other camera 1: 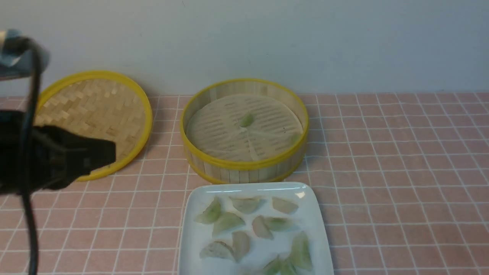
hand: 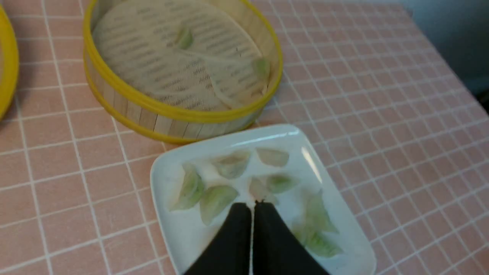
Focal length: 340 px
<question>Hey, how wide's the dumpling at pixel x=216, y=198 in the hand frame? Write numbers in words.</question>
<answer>three centimetres</answer>
